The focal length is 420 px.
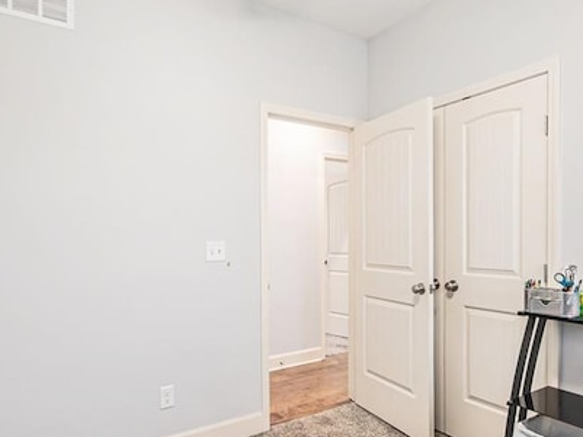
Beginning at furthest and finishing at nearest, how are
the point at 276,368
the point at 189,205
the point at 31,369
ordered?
the point at 276,368, the point at 189,205, the point at 31,369

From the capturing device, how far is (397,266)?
8.56 ft

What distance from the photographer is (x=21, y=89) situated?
6.74ft

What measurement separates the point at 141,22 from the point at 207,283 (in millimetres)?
1503

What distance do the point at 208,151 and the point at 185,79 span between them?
1.41 ft

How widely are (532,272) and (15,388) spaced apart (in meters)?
2.58

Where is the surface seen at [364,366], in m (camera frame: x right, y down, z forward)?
(0.52, 1.06, 2.92)

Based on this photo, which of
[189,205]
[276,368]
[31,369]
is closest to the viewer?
[31,369]

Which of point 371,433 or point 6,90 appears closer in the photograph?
point 6,90

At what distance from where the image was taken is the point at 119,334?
88.0 inches

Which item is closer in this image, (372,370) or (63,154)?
(63,154)

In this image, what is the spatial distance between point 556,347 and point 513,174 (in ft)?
2.94

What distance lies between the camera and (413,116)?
2503 mm

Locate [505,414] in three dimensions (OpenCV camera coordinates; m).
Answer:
(1.16, 1.06, 2.16)

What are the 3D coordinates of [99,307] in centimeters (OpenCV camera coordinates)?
(-99, 46, 219)

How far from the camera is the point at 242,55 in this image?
2669mm

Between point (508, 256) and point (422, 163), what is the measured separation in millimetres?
705

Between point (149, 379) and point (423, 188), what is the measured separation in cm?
189

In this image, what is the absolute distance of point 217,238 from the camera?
2.54m

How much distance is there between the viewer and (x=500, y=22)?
2286 mm

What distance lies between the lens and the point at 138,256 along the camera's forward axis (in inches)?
90.7

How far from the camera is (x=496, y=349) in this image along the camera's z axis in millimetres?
2224

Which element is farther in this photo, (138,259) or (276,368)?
(276,368)
